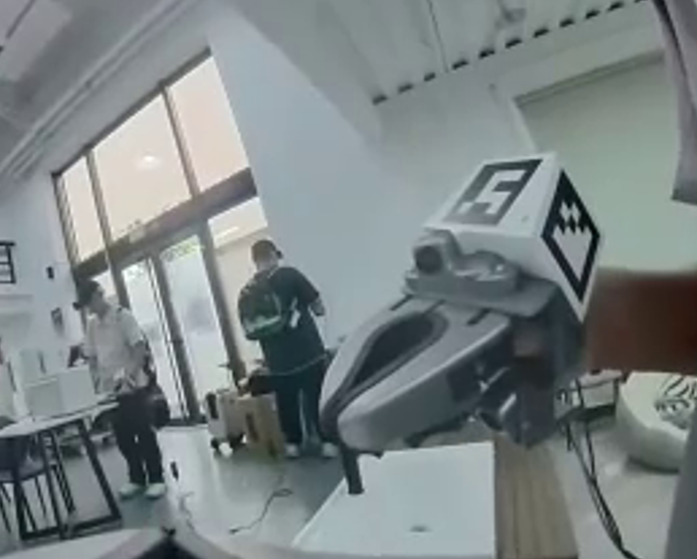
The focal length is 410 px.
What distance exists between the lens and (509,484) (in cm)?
238.8

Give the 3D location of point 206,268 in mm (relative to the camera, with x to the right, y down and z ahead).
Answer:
(-1606, -153, 4597)

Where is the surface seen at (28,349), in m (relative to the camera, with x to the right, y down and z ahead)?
(-4.910, 1.029, 4.972)

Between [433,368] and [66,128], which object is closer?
[433,368]

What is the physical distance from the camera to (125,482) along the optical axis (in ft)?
8.56

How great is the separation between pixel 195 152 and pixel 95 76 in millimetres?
1607

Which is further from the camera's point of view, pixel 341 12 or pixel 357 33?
pixel 357 33

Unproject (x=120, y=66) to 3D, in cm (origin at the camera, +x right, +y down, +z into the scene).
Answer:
(-246.8, -270.1, 418.2)

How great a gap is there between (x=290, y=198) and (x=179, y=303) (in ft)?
6.59

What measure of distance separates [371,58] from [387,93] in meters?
0.64

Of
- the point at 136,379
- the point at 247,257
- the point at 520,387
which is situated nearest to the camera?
the point at 520,387

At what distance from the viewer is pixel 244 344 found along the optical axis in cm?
450.4

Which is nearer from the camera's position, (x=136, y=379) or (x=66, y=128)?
(x=136, y=379)

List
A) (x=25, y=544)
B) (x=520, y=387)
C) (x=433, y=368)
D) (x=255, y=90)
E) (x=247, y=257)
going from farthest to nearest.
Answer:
(x=247, y=257) → (x=255, y=90) → (x=25, y=544) → (x=520, y=387) → (x=433, y=368)

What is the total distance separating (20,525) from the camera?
156.3 cm

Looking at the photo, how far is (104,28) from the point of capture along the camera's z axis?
4086 millimetres

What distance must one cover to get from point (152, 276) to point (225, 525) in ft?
12.31

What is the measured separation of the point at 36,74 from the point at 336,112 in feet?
13.48

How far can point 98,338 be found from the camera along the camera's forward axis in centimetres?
236.4

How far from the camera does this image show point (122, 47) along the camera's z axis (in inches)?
157.83

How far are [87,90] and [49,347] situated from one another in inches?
152.51

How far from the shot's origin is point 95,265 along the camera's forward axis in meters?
5.05

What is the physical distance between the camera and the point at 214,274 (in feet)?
15.04
